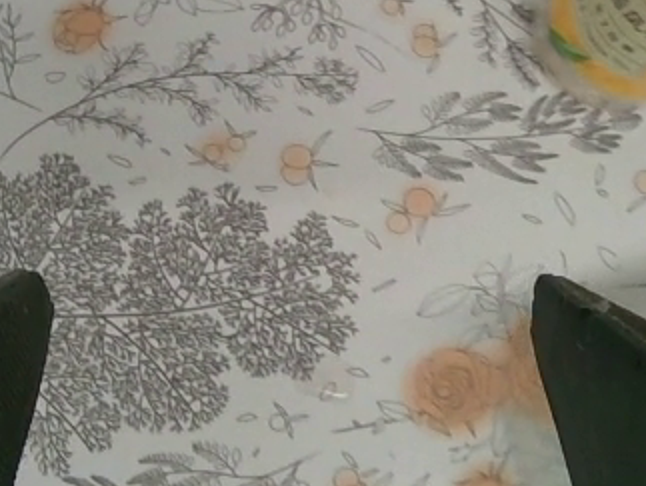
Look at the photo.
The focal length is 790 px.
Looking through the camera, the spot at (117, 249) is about 0.273 m away.
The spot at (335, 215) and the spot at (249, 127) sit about 0.045 m from each other.
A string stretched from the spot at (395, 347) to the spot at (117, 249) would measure 0.104 m.
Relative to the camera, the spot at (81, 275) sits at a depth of 0.270 m.
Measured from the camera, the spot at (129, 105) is 0.279 m away.
